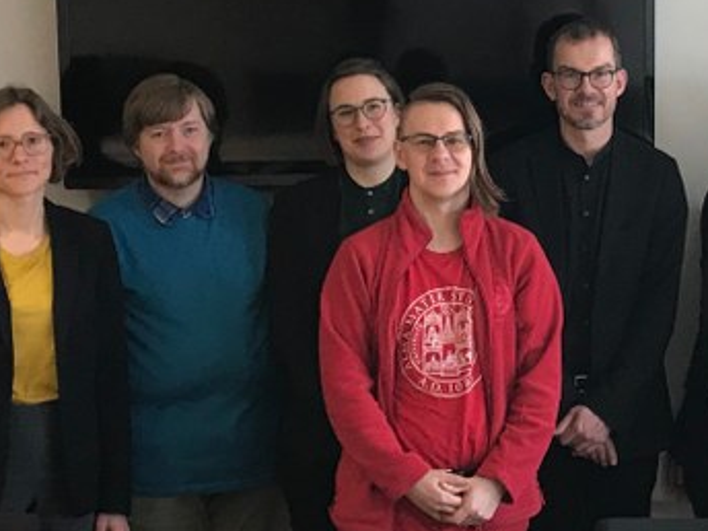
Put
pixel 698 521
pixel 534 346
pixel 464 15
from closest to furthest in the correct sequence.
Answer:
pixel 698 521 < pixel 534 346 < pixel 464 15

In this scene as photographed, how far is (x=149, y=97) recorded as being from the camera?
2.90 meters

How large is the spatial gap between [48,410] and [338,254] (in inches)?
26.8

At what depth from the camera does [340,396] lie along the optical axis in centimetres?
248

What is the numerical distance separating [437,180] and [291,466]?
30.3 inches

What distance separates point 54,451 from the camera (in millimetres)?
2741

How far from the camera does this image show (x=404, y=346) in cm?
247

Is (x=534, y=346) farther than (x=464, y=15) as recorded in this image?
No

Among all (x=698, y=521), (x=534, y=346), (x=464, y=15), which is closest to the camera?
(x=698, y=521)

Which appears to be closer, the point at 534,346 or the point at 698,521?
the point at 698,521

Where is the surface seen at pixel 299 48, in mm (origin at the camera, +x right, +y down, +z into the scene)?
(-129, -526, 3203)

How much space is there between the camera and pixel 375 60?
3.14 meters

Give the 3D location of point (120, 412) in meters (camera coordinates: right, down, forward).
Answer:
(-0.47, 0.30, 2.76)

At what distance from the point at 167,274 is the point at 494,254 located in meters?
0.74

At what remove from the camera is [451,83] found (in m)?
3.18

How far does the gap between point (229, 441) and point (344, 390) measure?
1.62 ft

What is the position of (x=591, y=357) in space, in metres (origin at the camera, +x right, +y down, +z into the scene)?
(0.53, 0.21, 2.87)

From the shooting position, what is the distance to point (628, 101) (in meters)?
3.13

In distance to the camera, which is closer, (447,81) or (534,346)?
(534,346)

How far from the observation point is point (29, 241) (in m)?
2.74

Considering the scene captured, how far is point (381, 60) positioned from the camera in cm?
319

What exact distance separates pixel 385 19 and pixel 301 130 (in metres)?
0.34

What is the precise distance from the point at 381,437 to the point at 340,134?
726mm
